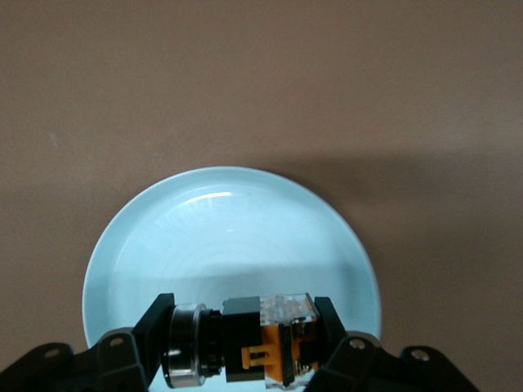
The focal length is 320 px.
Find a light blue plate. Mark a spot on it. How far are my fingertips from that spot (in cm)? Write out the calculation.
Where the fingertips would meet: pixel (244, 319), depth ≈ 16.4 cm
Light blue plate: pixel (213, 234), depth ≈ 19.9 cm
Forward = object depth - fingertip depth = 19.9 - 16.4 = 3.5 cm
Right of the fingertips ≈ -2.1 cm
Down from the fingertips ≈ -4.0 cm
Total distance = √(forward² + right² + down²) = √(3.5² + (-2.1)² + (-4.0)²) = 5.7 cm
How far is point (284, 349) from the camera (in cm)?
12.6
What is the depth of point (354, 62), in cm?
19.3
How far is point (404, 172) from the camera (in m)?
0.197
